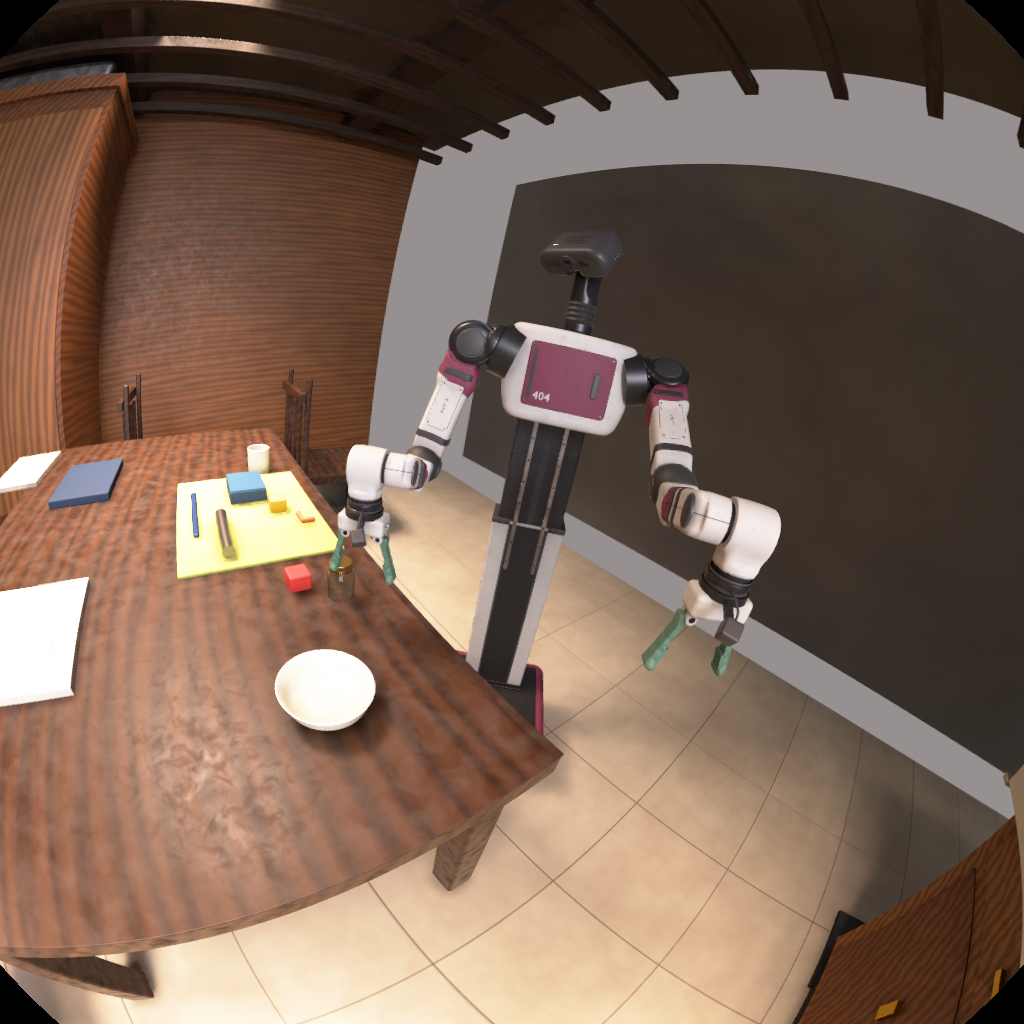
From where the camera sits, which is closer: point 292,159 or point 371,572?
point 371,572

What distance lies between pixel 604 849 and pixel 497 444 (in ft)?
12.414

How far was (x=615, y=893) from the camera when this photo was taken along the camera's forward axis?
85.0cm

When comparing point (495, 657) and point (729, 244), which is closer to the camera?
point (495, 657)

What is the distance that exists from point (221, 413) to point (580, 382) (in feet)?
9.907

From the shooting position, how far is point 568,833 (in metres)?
1.058

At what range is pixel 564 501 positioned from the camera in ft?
3.607

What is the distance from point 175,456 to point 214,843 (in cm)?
157.7

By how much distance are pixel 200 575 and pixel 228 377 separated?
2567 mm

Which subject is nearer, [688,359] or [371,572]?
[371,572]

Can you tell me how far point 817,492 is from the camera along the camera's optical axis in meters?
2.126

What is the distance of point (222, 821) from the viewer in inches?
12.84

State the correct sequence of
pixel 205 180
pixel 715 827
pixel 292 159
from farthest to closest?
pixel 292 159 → pixel 205 180 → pixel 715 827

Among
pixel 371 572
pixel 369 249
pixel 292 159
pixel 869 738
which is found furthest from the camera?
pixel 369 249

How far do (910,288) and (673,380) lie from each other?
2435 mm

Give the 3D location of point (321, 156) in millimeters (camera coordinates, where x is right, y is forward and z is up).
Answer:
(-1480, 2107, 2761)

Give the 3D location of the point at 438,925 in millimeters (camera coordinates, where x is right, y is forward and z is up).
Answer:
(-200, 702, -1123)

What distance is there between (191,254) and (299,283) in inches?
36.40

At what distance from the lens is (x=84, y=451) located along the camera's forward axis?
3.707 ft

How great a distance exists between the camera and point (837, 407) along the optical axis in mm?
1946

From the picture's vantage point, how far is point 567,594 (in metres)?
2.462

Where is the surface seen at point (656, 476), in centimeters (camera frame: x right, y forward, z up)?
(24.2, 66.0, 5.9)

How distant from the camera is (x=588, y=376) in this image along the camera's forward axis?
80.3 centimetres
